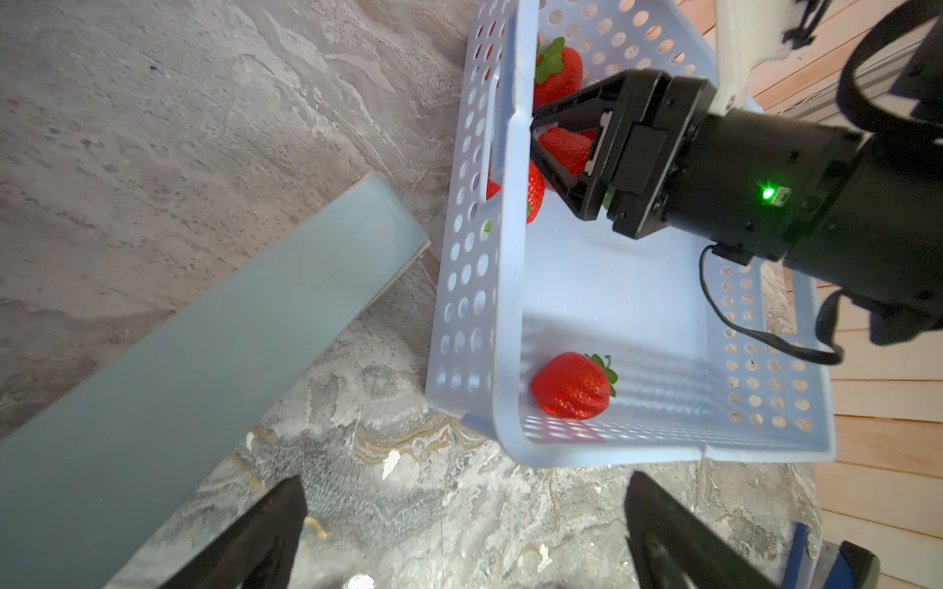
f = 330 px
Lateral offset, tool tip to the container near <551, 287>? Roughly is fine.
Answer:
right 6 cm
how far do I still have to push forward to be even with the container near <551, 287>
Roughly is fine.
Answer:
15 cm
